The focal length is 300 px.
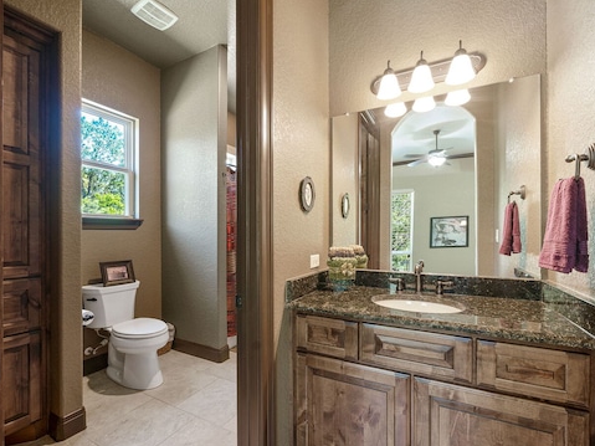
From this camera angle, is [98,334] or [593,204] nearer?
[593,204]

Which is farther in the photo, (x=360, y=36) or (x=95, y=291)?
(x=95, y=291)

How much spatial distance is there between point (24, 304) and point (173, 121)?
2076 millimetres

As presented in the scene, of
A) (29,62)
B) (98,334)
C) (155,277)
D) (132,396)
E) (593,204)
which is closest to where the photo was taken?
(593,204)

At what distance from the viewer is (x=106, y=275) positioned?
8.50ft

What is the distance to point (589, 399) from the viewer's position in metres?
0.92

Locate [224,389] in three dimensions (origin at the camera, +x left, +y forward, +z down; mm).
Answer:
(562, 2241, 1290)

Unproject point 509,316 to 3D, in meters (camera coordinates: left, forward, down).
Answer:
(-0.89, 1.21, 0.40)

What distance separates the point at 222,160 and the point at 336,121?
124 cm

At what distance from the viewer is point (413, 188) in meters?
1.86

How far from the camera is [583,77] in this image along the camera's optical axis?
1162 mm

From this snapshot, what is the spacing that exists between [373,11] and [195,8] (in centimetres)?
140

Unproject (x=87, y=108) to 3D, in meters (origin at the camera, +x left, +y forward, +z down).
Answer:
(1.80, 2.66, -0.97)

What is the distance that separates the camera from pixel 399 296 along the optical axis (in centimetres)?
164

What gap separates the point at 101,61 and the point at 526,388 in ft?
12.0

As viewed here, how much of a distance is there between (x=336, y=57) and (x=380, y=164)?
0.75 m

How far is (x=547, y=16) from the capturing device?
4.87 ft

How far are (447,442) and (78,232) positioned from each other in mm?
2173

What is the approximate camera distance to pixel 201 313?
112 inches

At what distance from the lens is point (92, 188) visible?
2688 mm

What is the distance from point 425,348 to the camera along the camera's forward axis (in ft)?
3.79

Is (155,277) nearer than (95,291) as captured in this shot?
No

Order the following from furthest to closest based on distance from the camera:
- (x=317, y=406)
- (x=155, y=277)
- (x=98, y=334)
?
(x=155, y=277), (x=98, y=334), (x=317, y=406)
